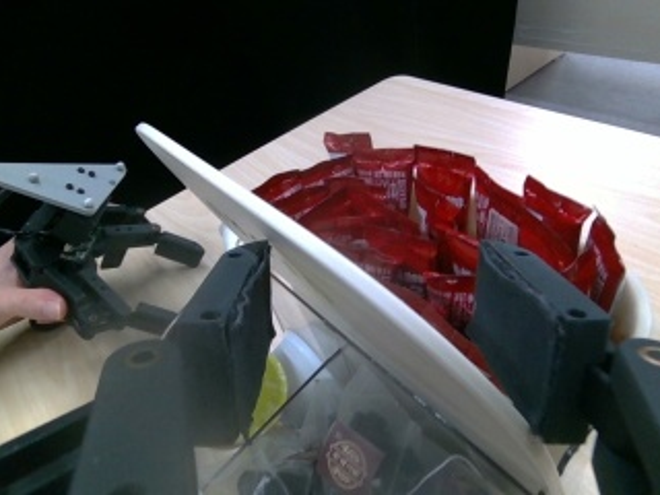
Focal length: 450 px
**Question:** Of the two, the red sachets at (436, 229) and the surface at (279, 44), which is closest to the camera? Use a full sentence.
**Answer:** Out of the red sachets at (436, 229) and the surface at (279, 44), closest to the camera is the red sachets at (436, 229).

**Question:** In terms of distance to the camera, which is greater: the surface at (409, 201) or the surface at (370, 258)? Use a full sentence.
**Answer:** Between the surface at (370, 258) and the surface at (409, 201), the one that lies farther from the camera is the surface at (409, 201).

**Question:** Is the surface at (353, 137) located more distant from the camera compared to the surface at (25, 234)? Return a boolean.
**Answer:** false

